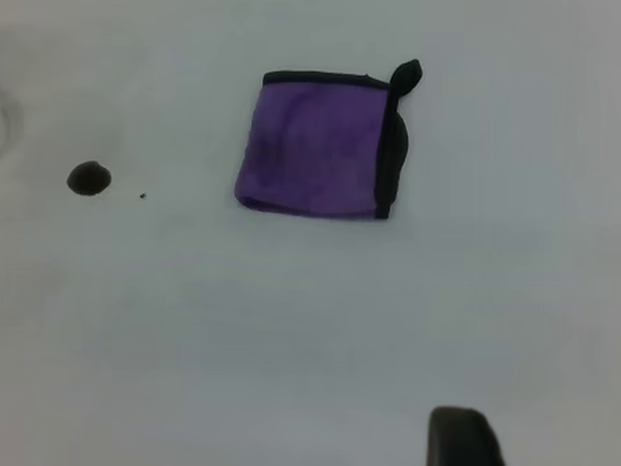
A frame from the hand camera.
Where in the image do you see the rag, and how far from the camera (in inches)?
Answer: (323, 143), 23.5 inches
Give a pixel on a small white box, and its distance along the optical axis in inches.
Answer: I don't see a small white box.
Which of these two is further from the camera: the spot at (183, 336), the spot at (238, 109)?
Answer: The spot at (238, 109)
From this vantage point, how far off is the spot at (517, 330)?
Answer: About 20.5 inches
